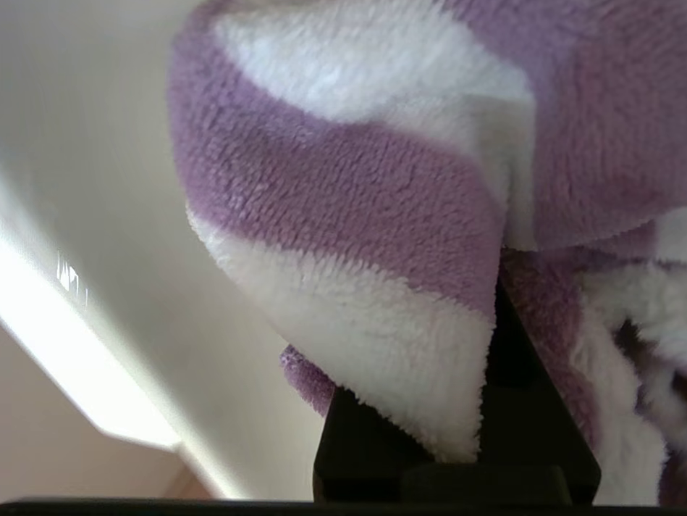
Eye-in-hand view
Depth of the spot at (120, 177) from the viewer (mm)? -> 141
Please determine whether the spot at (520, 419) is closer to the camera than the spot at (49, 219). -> yep
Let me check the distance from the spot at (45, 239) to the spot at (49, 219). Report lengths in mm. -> 6
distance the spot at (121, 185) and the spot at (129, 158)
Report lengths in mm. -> 8
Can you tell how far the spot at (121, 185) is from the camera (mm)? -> 141
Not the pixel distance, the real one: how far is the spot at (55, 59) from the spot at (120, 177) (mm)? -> 33
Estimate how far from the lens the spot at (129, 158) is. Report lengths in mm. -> 142
